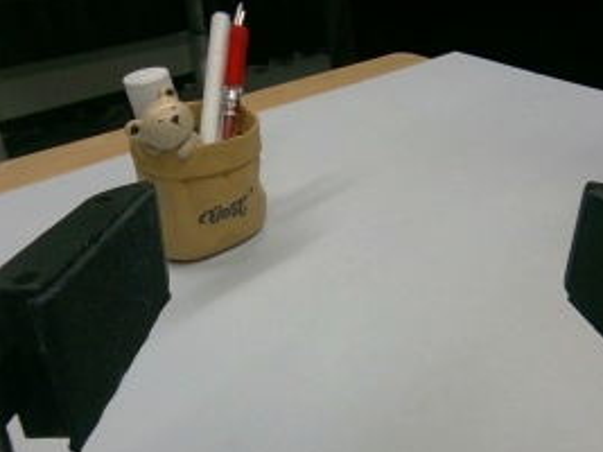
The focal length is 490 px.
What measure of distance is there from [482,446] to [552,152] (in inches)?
12.47

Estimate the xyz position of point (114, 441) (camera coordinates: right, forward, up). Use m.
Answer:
(-0.080, 0.214, -0.092)

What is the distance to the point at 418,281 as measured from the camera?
294mm

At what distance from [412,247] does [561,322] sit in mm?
101

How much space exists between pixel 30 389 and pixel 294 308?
212 mm

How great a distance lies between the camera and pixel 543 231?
0.332 metres

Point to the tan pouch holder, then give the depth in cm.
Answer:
[202, 195], 28.6 cm

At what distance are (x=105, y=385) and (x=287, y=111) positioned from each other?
0.461 metres

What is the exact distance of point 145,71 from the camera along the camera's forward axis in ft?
0.944

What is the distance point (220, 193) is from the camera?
0.292 m

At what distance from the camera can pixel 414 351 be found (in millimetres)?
249

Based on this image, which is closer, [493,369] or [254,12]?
[493,369]

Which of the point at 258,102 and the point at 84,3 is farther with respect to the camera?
the point at 84,3

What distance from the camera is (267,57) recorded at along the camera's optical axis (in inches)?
101.65

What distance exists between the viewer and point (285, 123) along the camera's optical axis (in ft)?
1.623

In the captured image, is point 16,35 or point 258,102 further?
point 16,35

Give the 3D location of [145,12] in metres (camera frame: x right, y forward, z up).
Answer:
(-0.632, 2.037, 0.870)

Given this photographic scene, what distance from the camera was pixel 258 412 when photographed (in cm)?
22.3
